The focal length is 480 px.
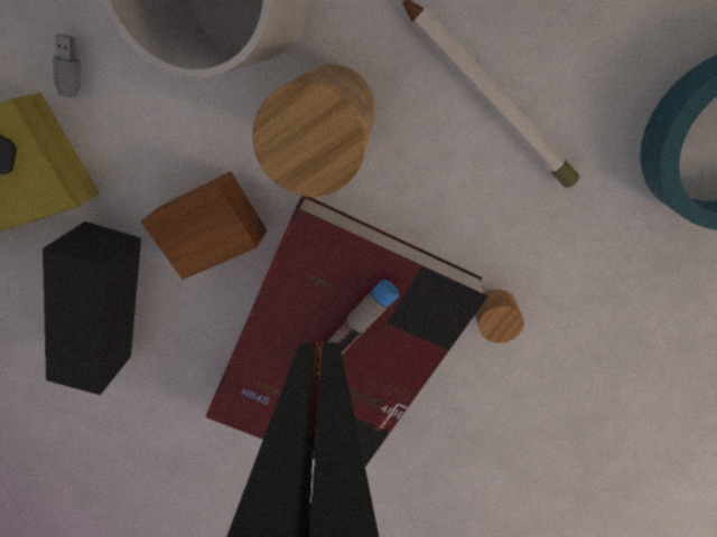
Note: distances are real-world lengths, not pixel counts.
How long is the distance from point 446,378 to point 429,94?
0.680ft

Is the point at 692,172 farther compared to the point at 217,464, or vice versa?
the point at 217,464

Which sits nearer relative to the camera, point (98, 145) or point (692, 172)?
point (692, 172)

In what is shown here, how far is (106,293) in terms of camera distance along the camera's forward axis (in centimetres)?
29.8

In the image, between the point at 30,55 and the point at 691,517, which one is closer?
the point at 30,55

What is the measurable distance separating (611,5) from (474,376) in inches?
9.83

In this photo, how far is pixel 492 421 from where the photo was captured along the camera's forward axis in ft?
1.244

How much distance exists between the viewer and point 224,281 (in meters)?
0.338

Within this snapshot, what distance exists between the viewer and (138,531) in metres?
0.485

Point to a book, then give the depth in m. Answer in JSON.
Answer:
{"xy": [322, 297], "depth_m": 0.308}

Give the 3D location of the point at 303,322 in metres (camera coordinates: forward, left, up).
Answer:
(0.318, 0.037, -0.036)

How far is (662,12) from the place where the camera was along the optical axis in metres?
0.243

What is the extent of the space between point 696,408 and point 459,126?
28.3 cm

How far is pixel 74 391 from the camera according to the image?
1.311 ft

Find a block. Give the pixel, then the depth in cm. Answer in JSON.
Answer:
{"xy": [205, 226], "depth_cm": 28.9}

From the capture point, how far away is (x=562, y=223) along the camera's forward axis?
0.298 m

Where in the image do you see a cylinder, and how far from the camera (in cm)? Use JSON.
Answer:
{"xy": [315, 130], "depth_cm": 19.9}

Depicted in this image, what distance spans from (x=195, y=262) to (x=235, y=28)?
139 millimetres

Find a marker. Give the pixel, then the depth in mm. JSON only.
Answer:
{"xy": [363, 314], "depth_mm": 295}

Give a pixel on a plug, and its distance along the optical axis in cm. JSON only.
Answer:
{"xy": [66, 66], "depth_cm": 26.6}

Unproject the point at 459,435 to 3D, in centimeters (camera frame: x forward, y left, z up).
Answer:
(38.9, -8.3, -13.7)

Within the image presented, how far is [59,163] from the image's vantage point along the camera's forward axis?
0.938ft
